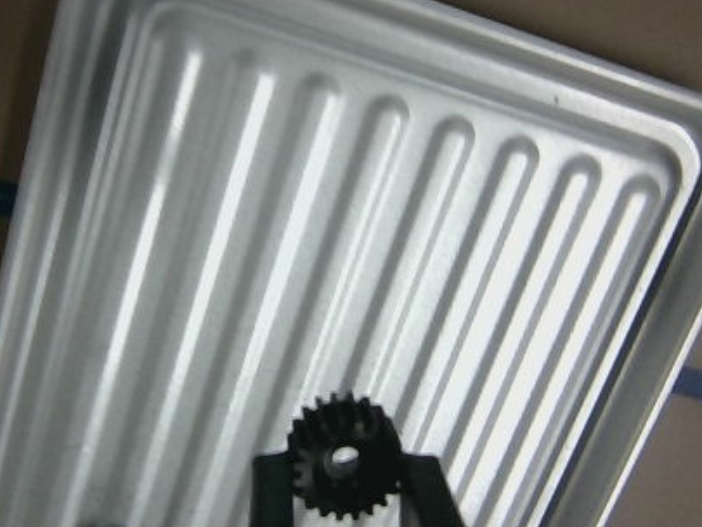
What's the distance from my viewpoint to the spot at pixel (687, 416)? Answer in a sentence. Seen from the camera, the spot at pixel (687, 416) lies at a depth of 284 millimeters.
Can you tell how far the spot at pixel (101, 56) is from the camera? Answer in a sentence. The spot at pixel (101, 56) appears at a camera distance of 205 millimeters.
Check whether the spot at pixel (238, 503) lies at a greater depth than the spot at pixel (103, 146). Yes.
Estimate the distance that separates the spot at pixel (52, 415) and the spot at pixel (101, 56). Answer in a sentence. The vector from the spot at pixel (52, 415) to the spot at pixel (101, 56) has a length of 110 millimeters.
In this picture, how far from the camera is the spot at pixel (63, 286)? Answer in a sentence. The distance between the lens and the spot at pixel (63, 286) is 227 millimeters.
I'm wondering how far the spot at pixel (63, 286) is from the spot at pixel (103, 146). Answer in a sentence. The Euclidean distance from the spot at pixel (103, 146) to the spot at pixel (63, 286) measures 43 millimeters.
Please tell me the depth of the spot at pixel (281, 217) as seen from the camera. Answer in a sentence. The spot at pixel (281, 217) sits 233 millimeters from the camera.
